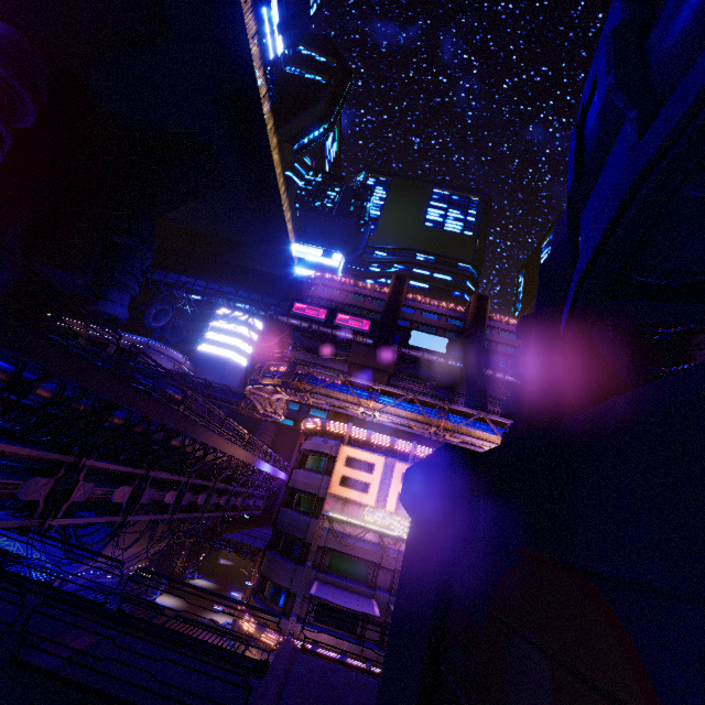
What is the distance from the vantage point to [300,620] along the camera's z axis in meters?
22.8

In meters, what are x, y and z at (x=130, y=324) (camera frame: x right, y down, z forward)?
(-44.75, -5.66, 71.06)

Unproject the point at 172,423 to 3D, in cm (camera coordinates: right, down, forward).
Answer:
(-789, 311, 1544)

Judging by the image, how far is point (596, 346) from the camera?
15.5 ft

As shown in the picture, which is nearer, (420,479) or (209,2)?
(420,479)

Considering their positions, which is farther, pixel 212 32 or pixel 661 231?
pixel 212 32

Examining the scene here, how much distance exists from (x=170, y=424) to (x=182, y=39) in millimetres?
58969

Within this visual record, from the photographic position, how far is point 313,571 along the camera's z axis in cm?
2369

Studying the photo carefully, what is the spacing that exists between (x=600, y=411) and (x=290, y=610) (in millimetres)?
27219

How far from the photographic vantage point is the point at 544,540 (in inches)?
101

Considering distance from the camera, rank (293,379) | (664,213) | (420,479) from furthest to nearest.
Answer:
(293,379)
(420,479)
(664,213)

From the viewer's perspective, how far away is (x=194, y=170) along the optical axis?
6450cm

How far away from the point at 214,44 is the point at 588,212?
6774cm

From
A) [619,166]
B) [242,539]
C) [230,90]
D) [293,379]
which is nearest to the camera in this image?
[619,166]

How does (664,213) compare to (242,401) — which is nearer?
(664,213)

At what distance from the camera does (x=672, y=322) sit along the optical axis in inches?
96.3

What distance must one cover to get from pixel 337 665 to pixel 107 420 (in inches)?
441

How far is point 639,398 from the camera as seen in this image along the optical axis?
2012 millimetres

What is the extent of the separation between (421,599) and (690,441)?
4.96 m

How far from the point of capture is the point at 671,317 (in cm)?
241

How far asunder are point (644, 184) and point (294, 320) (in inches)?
2415

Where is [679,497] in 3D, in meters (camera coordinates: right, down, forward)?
(1.49, 0.66, 1.61)

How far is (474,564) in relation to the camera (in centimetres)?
409
